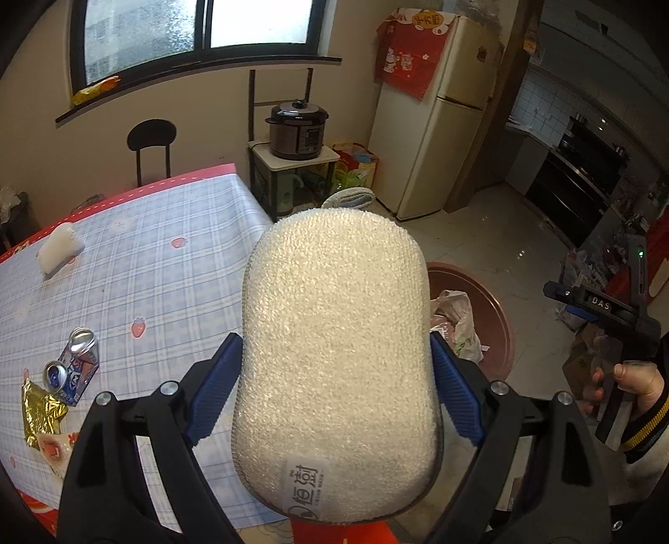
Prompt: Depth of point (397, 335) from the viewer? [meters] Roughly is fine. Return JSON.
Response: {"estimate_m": 0.1}

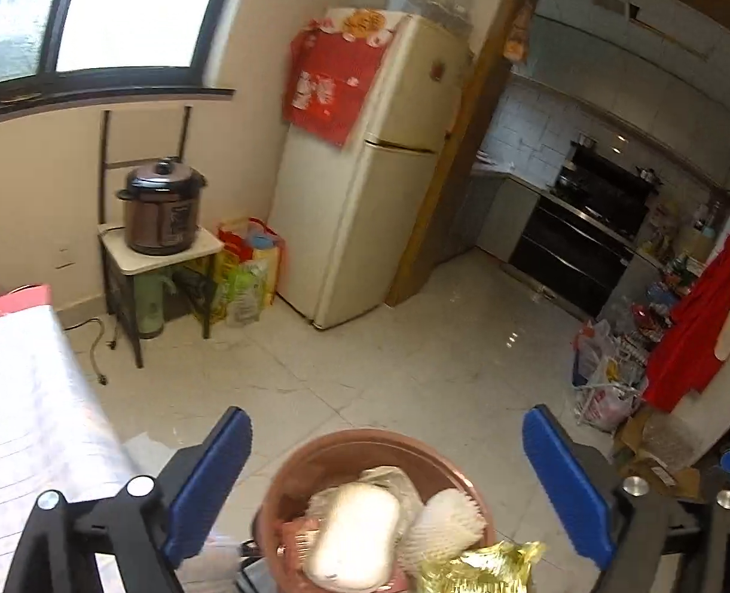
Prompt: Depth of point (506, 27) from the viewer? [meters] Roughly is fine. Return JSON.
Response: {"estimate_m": 1.2}

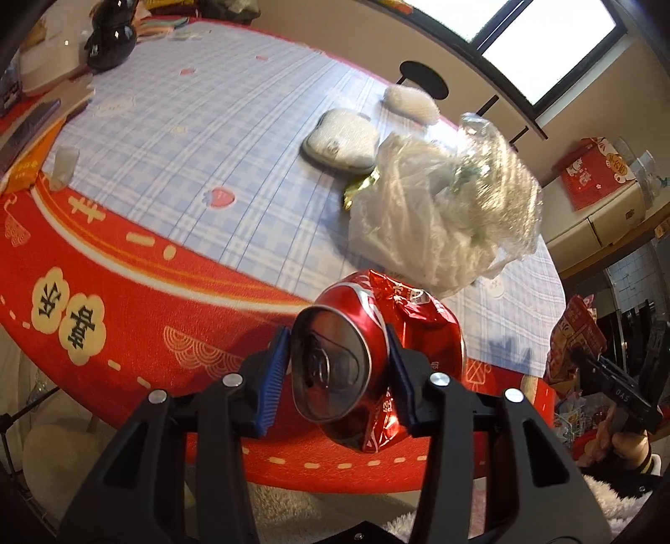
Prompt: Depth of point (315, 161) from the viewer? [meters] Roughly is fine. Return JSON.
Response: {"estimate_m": 0.3}

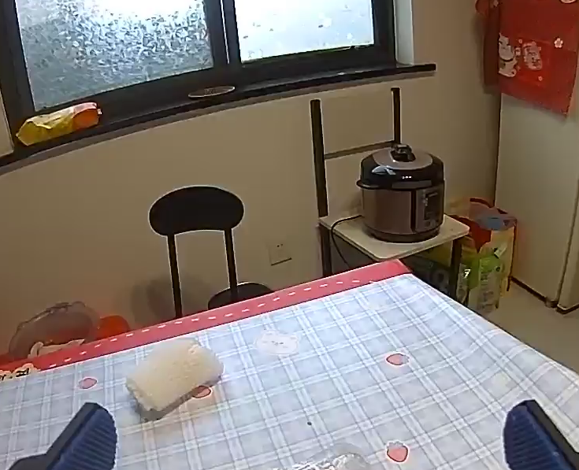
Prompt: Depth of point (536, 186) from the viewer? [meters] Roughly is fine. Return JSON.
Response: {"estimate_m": 1.7}

